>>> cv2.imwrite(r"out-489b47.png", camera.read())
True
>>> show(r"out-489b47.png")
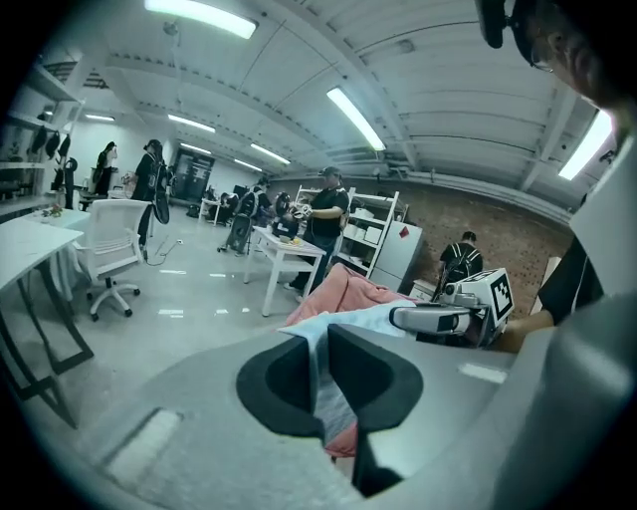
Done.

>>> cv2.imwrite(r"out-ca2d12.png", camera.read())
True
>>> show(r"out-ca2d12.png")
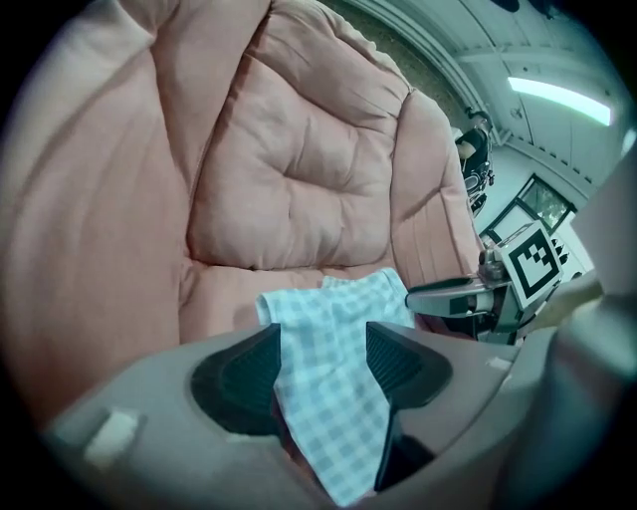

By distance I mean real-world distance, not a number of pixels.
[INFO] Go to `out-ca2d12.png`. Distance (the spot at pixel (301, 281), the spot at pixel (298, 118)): 0.29 meters
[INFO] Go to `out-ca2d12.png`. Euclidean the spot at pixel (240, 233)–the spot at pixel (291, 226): 0.08 meters
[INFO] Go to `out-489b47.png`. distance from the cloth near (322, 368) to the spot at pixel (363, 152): 3.66 meters
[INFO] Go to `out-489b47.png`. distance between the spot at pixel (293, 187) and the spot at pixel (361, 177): 2.45 meters
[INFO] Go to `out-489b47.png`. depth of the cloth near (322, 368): 0.09 meters
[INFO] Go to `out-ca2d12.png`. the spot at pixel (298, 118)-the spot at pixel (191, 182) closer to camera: the spot at pixel (191, 182)
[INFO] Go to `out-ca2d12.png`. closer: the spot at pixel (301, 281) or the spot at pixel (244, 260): the spot at pixel (244, 260)
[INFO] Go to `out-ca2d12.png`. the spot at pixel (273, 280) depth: 0.21 meters
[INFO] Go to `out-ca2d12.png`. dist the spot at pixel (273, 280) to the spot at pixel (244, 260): 0.05 meters
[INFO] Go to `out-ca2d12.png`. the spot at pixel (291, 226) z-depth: 0.24 meters
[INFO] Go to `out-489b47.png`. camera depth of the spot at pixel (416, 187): 2.79 meters
